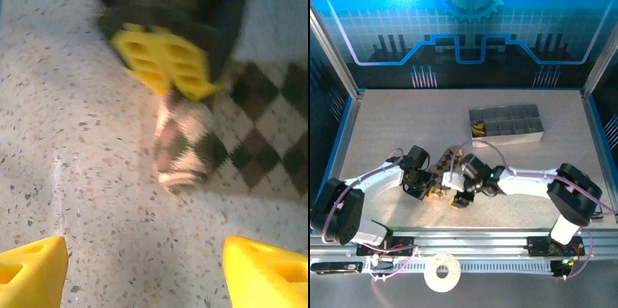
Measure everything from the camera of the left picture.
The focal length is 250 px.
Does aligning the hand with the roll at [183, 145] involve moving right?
Yes
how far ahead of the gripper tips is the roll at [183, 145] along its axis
Approx. 4.8 cm.
